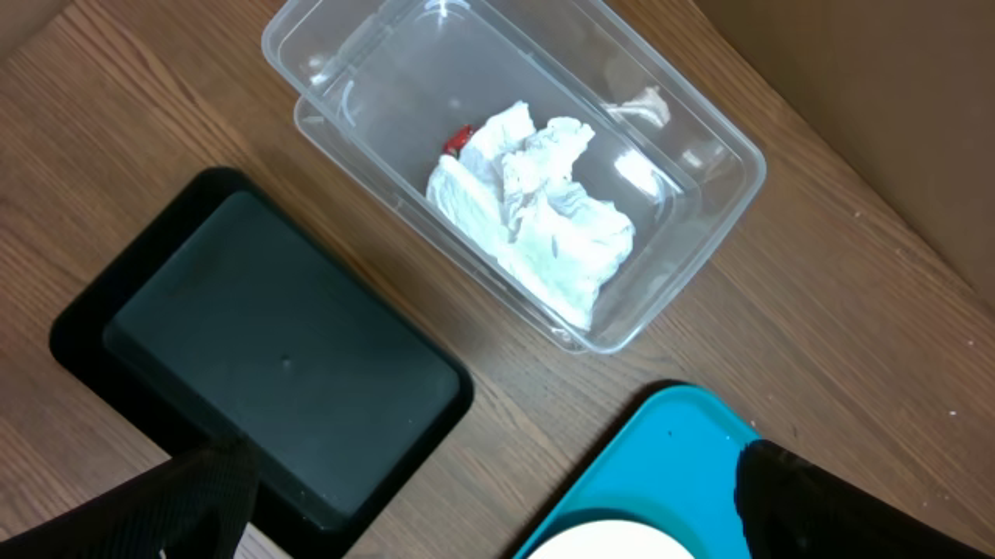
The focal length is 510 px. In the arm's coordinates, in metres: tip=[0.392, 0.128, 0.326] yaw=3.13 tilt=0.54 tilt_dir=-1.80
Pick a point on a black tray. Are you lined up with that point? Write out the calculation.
Black tray: at (226, 334)
Going straight down, the gripper lands at: (446, 348)
Error right in the image ≈ -0.176 m
Error up in the image ≈ 0.010 m
Image right, in the arm's axes = (cos(yaw), sin(yaw)) = (cos(3.13), sin(3.13)) = (-1.000, 0.012)
Image up, in the arm's axes = (-sin(yaw), cos(yaw)) = (-0.012, -1.000)
Move = error right × image right + error up × image up = -0.176 × (-1.000, 0.012) + 0.010 × (-0.012, -1.000) = (0.176, -0.012) m
Target = tip + move = (0.392, 0.128) + (0.176, -0.012) = (0.568, 0.116) m
Distance to move = √(0.176² + (-0.012)²) = 0.176 m
Lined up (within 0.02 m)? 0.176 ≥ 0.02, so no
